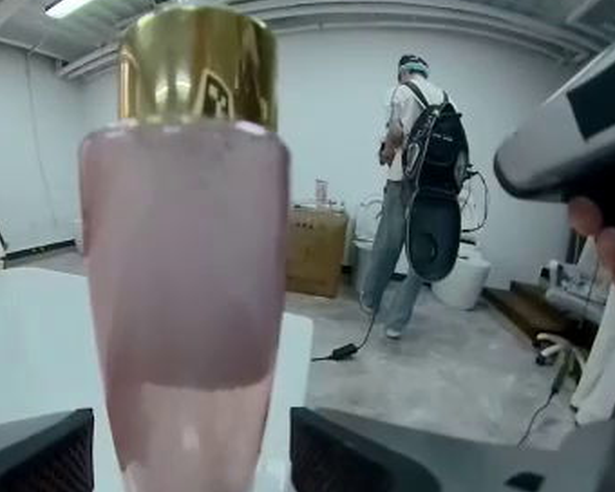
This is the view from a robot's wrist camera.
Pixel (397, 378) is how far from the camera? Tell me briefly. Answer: 1.31 m.
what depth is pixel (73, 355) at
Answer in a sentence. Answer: That's 0.40 m.
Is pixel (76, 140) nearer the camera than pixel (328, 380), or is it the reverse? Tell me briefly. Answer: Should be pixel (328, 380).
